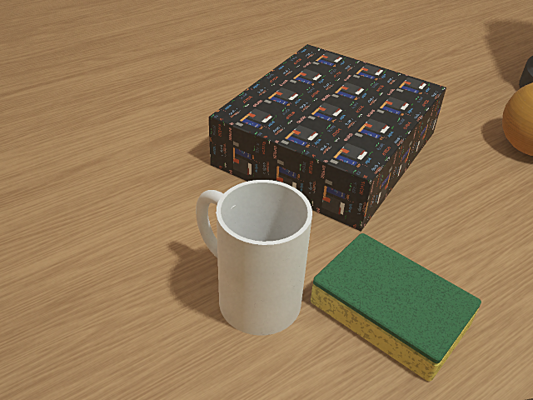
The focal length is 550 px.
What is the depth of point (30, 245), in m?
0.480
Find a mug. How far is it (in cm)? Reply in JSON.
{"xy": [258, 267], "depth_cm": 36.8}
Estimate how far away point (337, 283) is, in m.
0.421
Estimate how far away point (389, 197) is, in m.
0.545
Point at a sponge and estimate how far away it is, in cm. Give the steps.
Location: (395, 304)
Edges: (333, 259), (457, 343)
Apparent span = √((457 − 333)² + (343 − 259)²) = 150 px
Physical span ≈ 10.9 cm
Depth = focal length × physical span / apparent span = 550 × 10.9 / 150 = 40.0 cm
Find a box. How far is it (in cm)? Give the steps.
Location: (327, 131)
Edges: (245, 90), (411, 162)
Apparent span = √((411 − 245)² + (162 − 90)²) = 181 px
Physical span ≈ 18.7 cm
Depth = focal length × physical span / apparent span = 550 × 18.7 / 181 = 56.8 cm
